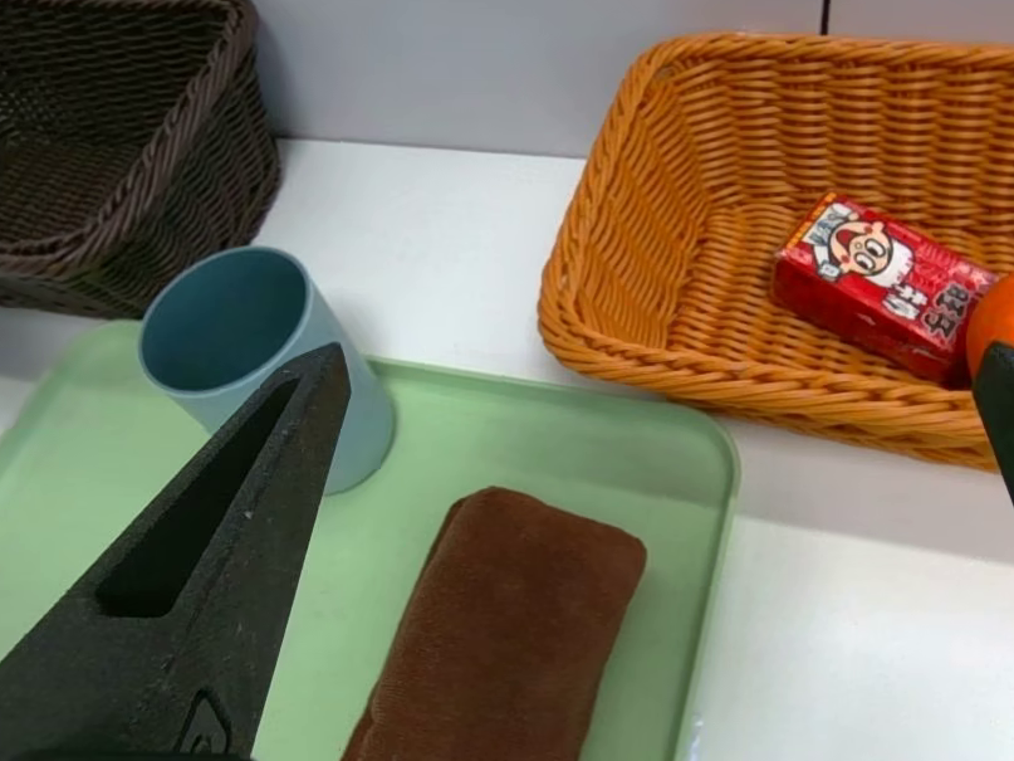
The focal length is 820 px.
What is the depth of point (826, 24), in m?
0.379
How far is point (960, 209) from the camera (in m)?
0.399
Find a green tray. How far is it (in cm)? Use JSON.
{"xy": [628, 459], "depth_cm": 37.5}
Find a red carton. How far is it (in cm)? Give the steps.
Location: (868, 277)
Endpoints: (857, 345), (913, 230)
Apparent size = sqrt((913 - 857)^2 + (345 - 230)^2) = 128 px
Actual size: about 5.8 cm
Depth = focal length * actual size / apparent size = 820 * 5.8 / 128 = 37.2 cm
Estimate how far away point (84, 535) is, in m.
0.401
